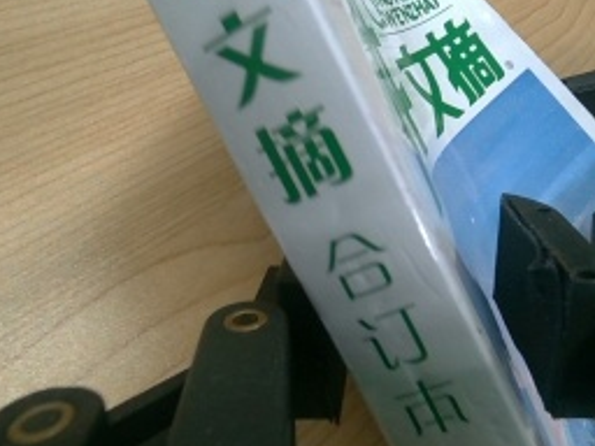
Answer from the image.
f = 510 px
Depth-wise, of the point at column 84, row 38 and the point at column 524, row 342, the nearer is the point at column 524, row 342.
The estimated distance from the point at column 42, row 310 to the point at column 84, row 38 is three inches.
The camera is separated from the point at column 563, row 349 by three inches.
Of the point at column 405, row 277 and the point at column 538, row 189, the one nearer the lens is the point at column 405, row 277.
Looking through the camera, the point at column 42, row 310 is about five inches away.
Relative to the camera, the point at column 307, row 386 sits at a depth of three inches.
